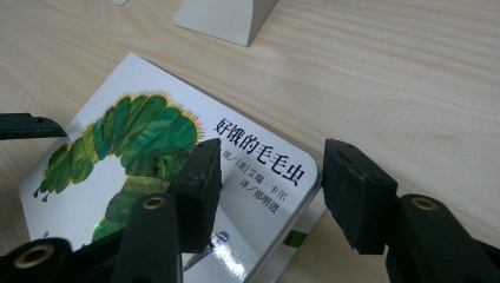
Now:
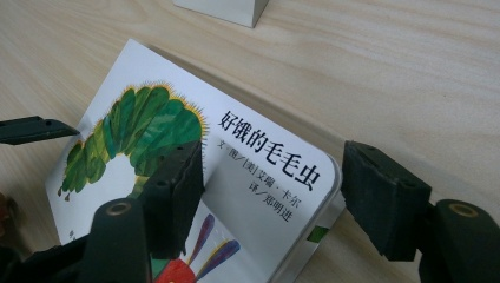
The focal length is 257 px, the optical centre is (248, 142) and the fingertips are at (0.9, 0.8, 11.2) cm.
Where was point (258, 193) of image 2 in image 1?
[249, 189]
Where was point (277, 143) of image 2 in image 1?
[267, 146]
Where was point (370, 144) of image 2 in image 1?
[348, 142]
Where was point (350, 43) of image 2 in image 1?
[331, 61]
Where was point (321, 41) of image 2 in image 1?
[307, 59]
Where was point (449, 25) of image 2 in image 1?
[409, 51]
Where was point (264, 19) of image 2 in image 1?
[258, 40]
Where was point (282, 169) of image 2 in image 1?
[271, 167]
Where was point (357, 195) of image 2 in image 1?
[334, 190]
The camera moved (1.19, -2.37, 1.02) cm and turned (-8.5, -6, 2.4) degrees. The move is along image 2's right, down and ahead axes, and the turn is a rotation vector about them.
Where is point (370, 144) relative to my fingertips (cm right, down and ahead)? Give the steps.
In image 1: (348, 142)
Lens distortion: small
Corrected for the turn = (348, 142) rotated by (8.5, 6, -2.4) degrees = (381, 98)
Parallax in y = 98 - 144 = -46 px
Pixels from centre = 98 - 142 = -44 px
Depth = (focal length * move down - pixels from centre * move ahead) / parallax = (257 * (-2.37) - (-44) * 1.02) / (-46) = (-609.09 - (-44.88)) / (-46) = -564.21 / (-46) = 12.3 cm
Right of the camera = (x - centre x) * depth / focal length = (370 - 248) * 12.3 / 257 = 5.8 cm
Down from the camera = (y - centre y) * depth / focal length = (144 - 142) * 12.3 / 257 = 0.1 cm
Offset = (right, down, depth) - fingertips = (5.8, 0.1, 12.3) - (0.9, 0.8, 11.2) = (4.9, -0.7, 1.1) cm
Would closing now pinch that exact spot? maybe
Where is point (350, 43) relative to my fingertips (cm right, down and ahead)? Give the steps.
In image 1: (331, 61)
Lens distortion: small
Corrected for the turn = (331, 61) rotated by (8.5, 6, -2.4) degrees = (364, 8)
Parallax in y = 8 - 43 = -35 px
Pixels from centre = 8 - 142 = -134 px
Depth = (focal length * move down - pixels from centre * move ahead) / parallax = (257 * (-2.37) - (-134) * 1.02) / (-35) = (-609.09 - (-136.68)) / (-35) = -472.41 / (-35) = 13.5 cm
Right of the camera = (x - centre x) * depth / focal length = (350 - 248) * 13.5 / 257 = 5.4 cm
Down from the camera = (y - centre y) * depth / focal length = (43 - 142) * 13.5 / 257 = -5.2 cm
Offset = (right, down, depth) - fingertips = (5.4, -5.2, 13.5) - (0.9, 0.8, 11.2) = (4.5, -6.0, 2.3) cm
Would closing now pinch that exact spot? no
